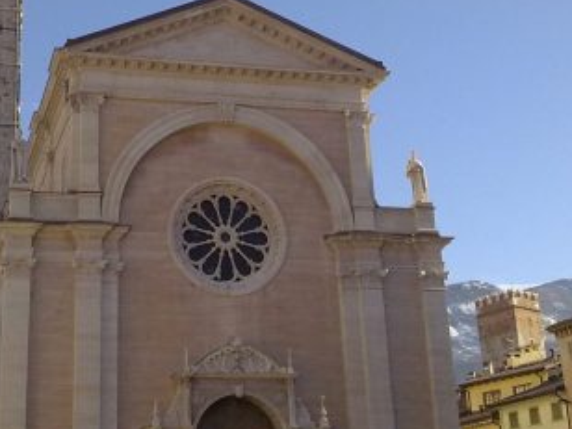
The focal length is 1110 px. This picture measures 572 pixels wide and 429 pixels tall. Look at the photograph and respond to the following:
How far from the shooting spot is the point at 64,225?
29618 millimetres

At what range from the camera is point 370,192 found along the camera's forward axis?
33.2 metres

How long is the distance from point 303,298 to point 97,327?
19.9ft

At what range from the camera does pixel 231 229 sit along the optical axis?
105 ft

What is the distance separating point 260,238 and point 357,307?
3.41 metres

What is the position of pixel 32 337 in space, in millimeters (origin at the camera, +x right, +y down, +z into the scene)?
(-6608, 3198, 28680)

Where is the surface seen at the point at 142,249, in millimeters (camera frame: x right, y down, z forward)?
(-3990, 978, 30600)

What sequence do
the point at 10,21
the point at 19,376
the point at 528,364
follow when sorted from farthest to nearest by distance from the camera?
the point at 528,364
the point at 10,21
the point at 19,376

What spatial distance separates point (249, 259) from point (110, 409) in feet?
20.0

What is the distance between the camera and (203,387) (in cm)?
2948

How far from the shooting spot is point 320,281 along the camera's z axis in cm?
3203

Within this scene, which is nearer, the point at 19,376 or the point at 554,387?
the point at 19,376

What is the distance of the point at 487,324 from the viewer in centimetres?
7377

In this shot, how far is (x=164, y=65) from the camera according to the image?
1266 inches

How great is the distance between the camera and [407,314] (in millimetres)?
32228

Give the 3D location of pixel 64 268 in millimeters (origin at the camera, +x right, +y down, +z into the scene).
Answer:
(-5978, 1453, 29638)

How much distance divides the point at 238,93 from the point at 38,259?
7.95 meters

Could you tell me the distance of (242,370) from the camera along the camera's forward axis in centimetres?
2983

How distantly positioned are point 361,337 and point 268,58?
888 centimetres

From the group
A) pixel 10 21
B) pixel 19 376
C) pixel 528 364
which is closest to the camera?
pixel 19 376

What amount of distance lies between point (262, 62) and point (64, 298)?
9559 millimetres

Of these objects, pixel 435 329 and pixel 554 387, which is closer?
pixel 435 329
